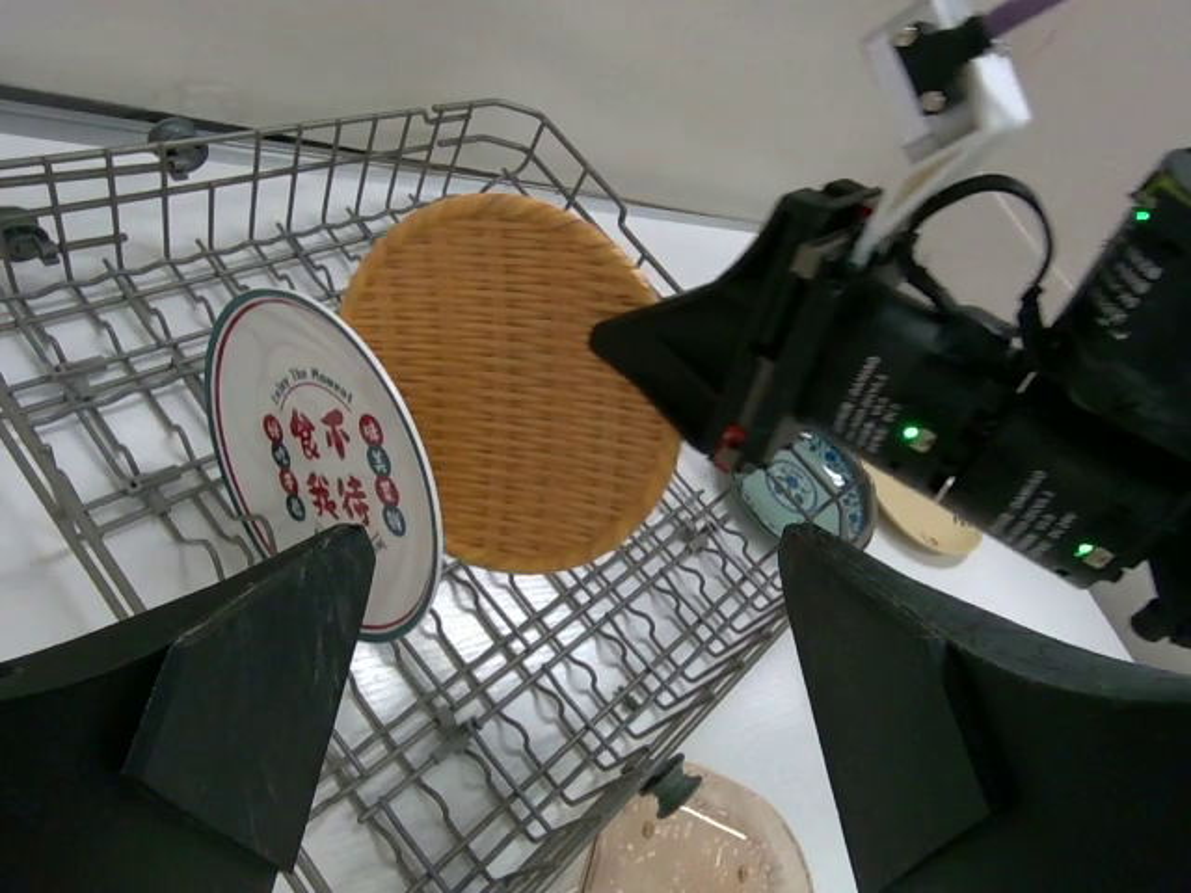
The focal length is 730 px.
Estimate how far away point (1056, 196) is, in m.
0.78
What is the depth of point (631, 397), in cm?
31.5
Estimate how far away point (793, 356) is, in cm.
23.3
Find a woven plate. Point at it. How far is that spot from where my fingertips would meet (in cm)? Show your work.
Where the fingertips would meet: pixel (572, 536), depth ~ 14.9 cm
Woven plate: pixel (477, 302), depth ~ 32.7 cm
Ahead = object depth - fingertip depth = 32.7 - 14.9 = 17.8 cm
Right of the fingertips ~ -5.0 cm
Down from the fingertips ~ -8.6 cm
Straight-line distance = sqrt(ahead**2 + right**2 + down**2) = sqrt(17.8**2 + (-5.0)**2 + (-8.6)**2) = 20.4 cm
